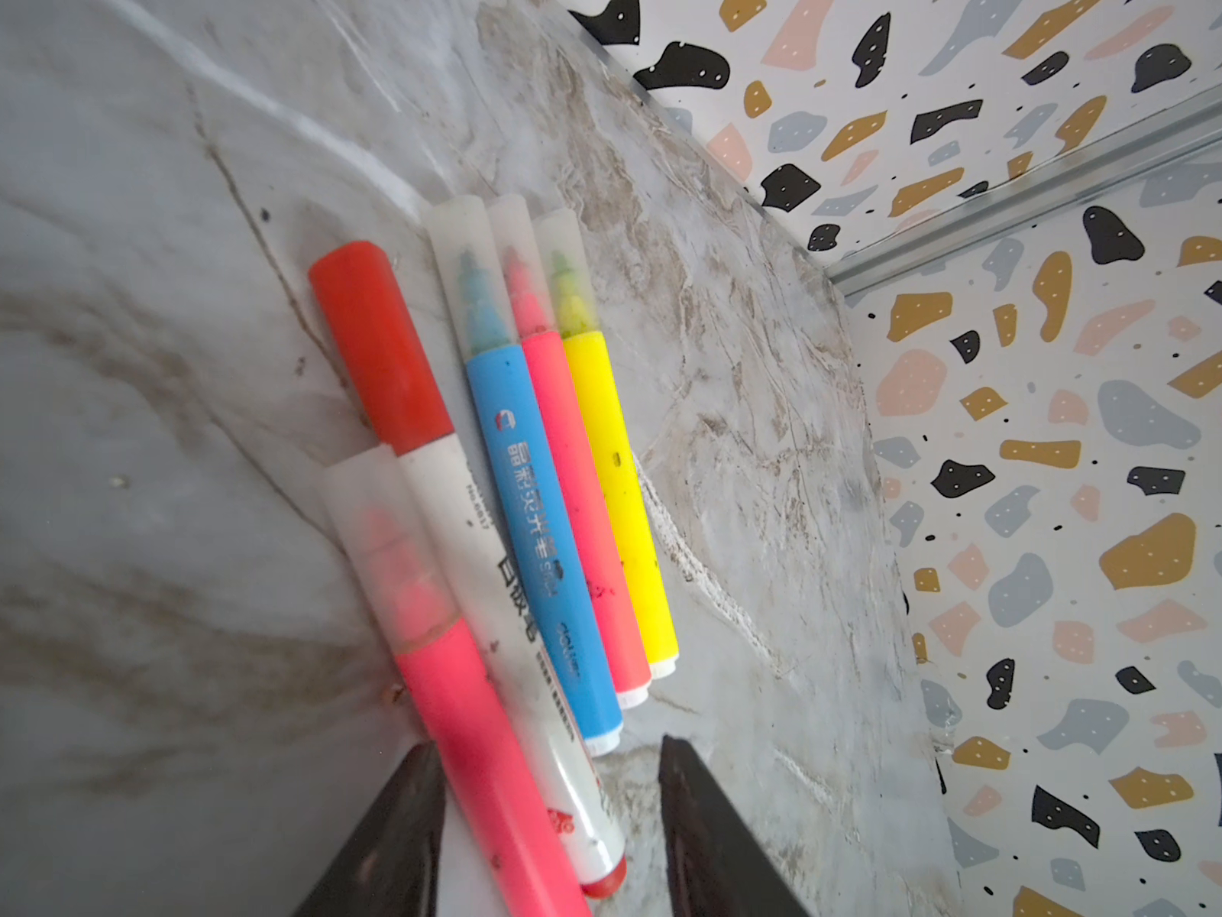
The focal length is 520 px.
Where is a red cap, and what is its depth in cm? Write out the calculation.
Position in the image: (354, 281)
Opposite edges: (345, 361), (416, 333)
Span in the image = sqrt((416 - 345)**2 + (361 - 333)**2) = 76 px
Real span ~ 1.5 cm
Distance from the camera = focal length * real span / span in the image = 520 * 1.5 / 76 = 10.3 cm
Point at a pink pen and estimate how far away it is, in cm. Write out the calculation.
Position in the image: (364, 485)
Opposite edges: (417, 709), (487, 679)
Span in the image = sqrt((487 - 417)**2 + (709 - 679)**2) = 76 px
Real span ~ 1.4 cm
Distance from the camera = focal length * real span / span in the image = 520 * 1.4 / 76 = 9.6 cm
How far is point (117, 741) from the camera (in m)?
0.075
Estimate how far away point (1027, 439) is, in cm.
44.0
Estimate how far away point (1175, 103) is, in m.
0.367
